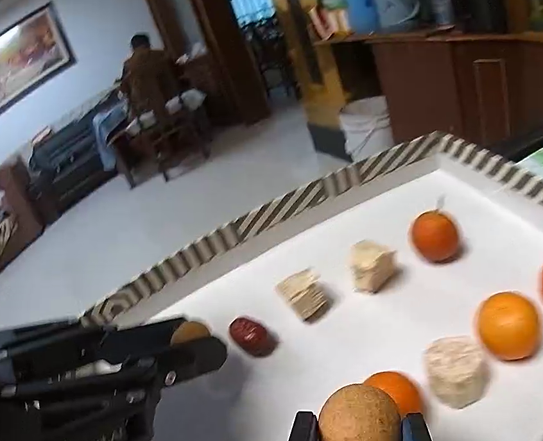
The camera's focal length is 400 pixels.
Camera distance of pixel (501, 136)? The depth of pixel (501, 136) is 4.3 feet.
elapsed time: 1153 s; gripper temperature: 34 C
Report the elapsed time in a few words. 1153 s
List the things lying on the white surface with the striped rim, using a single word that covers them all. Food
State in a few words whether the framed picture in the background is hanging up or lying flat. Hanging on the wall
Tell me the distance between the tan longan @ (360, 428) and pixel (324, 95). In the real scene, the tan longan @ (360, 428) and pixel (324, 95) are separated by 7.3 feet, point to point.
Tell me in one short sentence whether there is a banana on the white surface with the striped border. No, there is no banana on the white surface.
